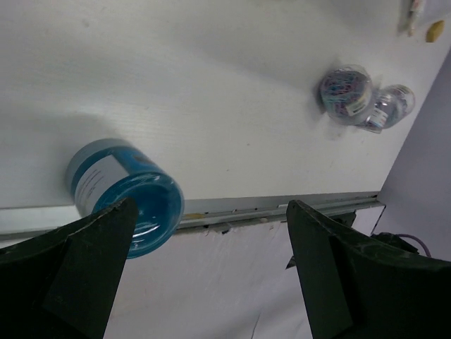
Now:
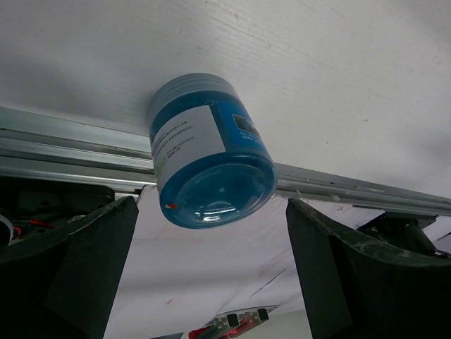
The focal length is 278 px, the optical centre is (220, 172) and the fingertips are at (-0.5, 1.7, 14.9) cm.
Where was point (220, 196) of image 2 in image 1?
[141, 219]
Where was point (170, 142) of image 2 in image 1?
[87, 187]
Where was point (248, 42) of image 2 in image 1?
[130, 108]
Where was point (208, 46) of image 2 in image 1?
[100, 119]
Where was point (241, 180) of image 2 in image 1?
[154, 199]
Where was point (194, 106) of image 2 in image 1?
[99, 158]
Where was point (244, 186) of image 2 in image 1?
[159, 205]
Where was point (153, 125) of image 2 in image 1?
[72, 184]
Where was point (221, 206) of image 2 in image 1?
[145, 228]
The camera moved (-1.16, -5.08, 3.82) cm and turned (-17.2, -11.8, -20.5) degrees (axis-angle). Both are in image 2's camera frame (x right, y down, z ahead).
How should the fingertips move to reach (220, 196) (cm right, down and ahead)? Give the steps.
In image 1: (141, 219)
Lens distortion: small
Without the rotation = (141, 219) rotated by (17.2, 11.8, 20.5) degrees = (203, 116)
Disparity in y = 116 - 196 = -80 px
Pixels from centre = 116 - 172 = -56 px
Depth = (focal length * move down - pixels from centre * move ahead) / disparity = (278 * (-5.08) - (-56) * 3.82) / (-80) = (-1412.24 - (-213.92)) / (-80) = -1198.32 / (-80) = 15.0 cm
Right of the camera = (x - centre x) * depth / focal length = (220 - 220) * 15.0 / 278 = 0.0 cm
Down from the camera = (y - centre y) * depth / focal length = (196 - 172) * 15.0 / 278 = 1.3 cm
Offset = (right, down, depth) - fingertips = (0.0, 1.3, 15.0) - (-0.5, 1.7, 14.9) = (0.5, -0.4, 0.1) cm
Between the fingers? yes
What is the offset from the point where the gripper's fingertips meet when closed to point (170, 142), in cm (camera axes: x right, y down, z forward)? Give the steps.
In image 1: (87, 187)
Lens distortion: small
Without the rotation = (87, 187) rotated by (17.2, 11.8, 20.5) degrees = (164, 68)
Disparity in y = 68 - 142 = -74 px
Pixels from centre = 68 - 172 = -104 px
Depth = (focal length * move down - pixels from centre * move ahead) / disparity = (278 * (-5.08) - (-104) * 3.82) / (-74) = (-1412.24 - (-397.28)) / (-74) = -1014.96 / (-74) = 13.7 cm
Right of the camera = (x - centre x) * depth / focal length = (170 - 220) * 13.7 / 278 = -2.5 cm
Down from the camera = (y - centre y) * depth / focal length = (142 - 172) * 13.7 / 278 = -1.5 cm
Offset = (right, down, depth) - fingertips = (-2.5, -1.5, 13.7) - (-0.5, 1.7, 14.9) = (-2.0, -3.2, -1.2) cm
Between the fingers? no
